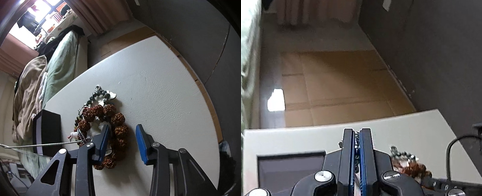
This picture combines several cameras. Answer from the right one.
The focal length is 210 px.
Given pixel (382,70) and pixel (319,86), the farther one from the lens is pixel (382,70).
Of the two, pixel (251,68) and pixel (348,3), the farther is pixel (348,3).
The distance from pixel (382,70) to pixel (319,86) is 438 mm.
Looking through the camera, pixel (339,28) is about 1646 mm away.
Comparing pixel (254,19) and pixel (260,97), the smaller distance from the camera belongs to pixel (254,19).
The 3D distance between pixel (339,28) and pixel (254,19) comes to 982 mm.
